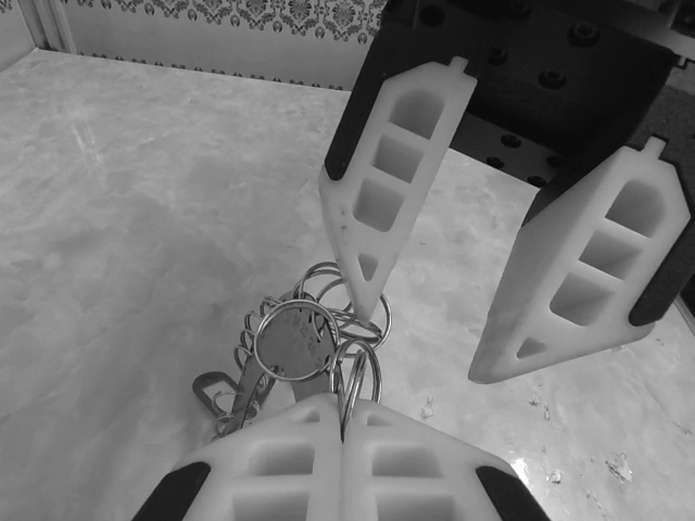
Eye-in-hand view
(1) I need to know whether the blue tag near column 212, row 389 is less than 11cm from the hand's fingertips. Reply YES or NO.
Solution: NO
